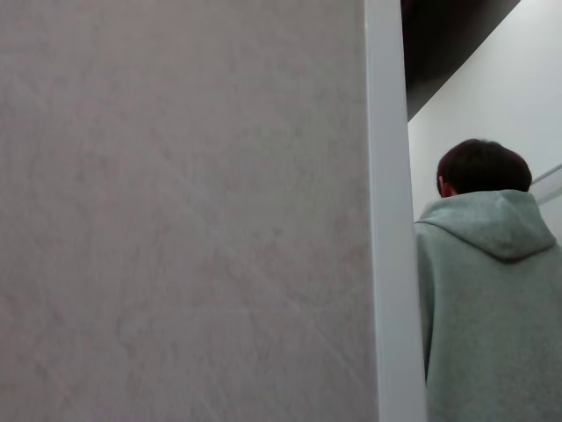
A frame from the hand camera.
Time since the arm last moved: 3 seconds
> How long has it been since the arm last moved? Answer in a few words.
3 seconds
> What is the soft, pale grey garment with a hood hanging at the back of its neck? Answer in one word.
Hoodie
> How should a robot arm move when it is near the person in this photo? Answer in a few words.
Slowly, without touching them
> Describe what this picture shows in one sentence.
A large greyish panel with a pale edge fills most of the view, and a dark-haired person in a grey hooded top is seen from behind on the right.
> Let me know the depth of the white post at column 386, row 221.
72.6 cm
